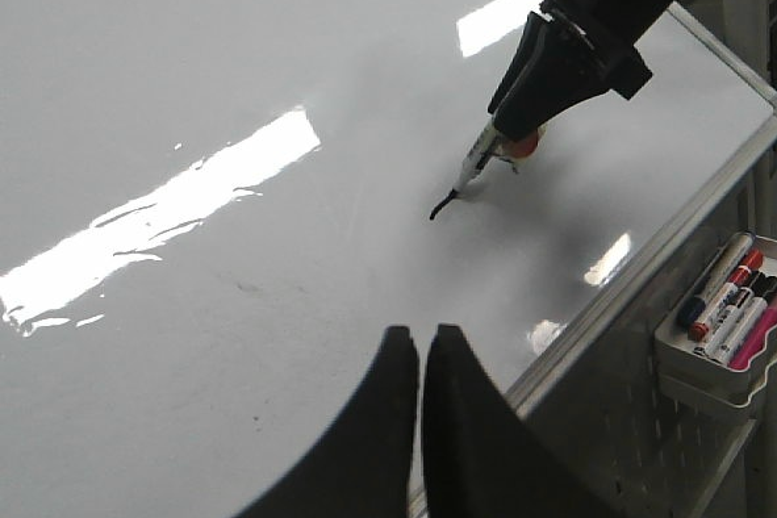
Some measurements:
the grey rail seen at x=656, y=243 side-to-side offset: 179 mm right.
fingertip plane to the grey rail seen at x=656, y=243: 338 mm.
